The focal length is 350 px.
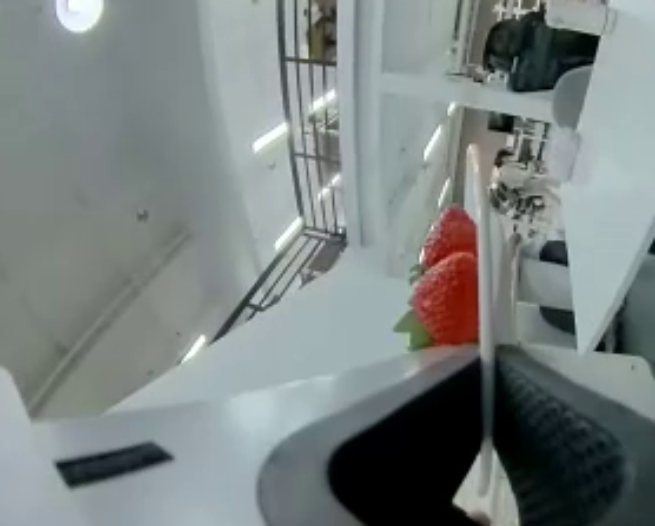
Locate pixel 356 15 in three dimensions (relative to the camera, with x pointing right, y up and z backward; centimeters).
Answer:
(11.3, 242.0, -310.5)

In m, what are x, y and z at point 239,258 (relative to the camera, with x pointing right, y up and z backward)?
(-1.732, 0.069, -7.585)

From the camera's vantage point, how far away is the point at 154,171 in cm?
529.9

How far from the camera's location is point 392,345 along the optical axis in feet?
7.53

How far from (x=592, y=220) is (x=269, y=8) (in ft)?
22.02

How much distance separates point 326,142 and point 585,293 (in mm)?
4553

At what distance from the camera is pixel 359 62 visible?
3457 mm

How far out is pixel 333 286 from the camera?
2754mm

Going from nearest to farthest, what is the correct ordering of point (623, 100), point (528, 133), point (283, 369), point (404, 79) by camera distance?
1. point (623, 100)
2. point (283, 369)
3. point (404, 79)
4. point (528, 133)

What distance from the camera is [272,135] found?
273.10 inches

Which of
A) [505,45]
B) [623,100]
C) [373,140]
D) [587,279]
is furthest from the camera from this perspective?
[373,140]

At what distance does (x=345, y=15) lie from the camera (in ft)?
10.20

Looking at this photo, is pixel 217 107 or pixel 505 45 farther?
pixel 217 107

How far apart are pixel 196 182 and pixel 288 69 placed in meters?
2.56

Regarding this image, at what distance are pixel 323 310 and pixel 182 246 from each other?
4.58 meters

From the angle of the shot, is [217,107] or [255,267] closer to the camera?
[217,107]

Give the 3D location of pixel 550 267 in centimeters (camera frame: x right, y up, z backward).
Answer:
(135.7, -8.6, -196.1)

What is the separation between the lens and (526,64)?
131.6cm

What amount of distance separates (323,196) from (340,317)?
3320 mm

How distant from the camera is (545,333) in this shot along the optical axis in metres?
2.05

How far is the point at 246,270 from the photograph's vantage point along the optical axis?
25.866ft

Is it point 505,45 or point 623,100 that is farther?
point 505,45

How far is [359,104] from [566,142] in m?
3.30
